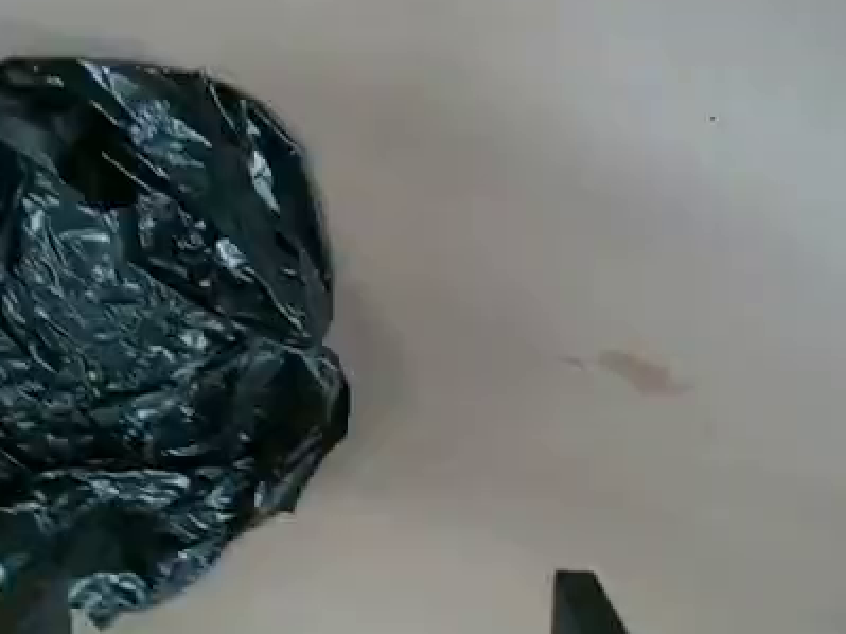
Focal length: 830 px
Is the black bag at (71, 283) within a radius of 70 cm around the gripper fingertips? Answer yes or no.
=> Yes
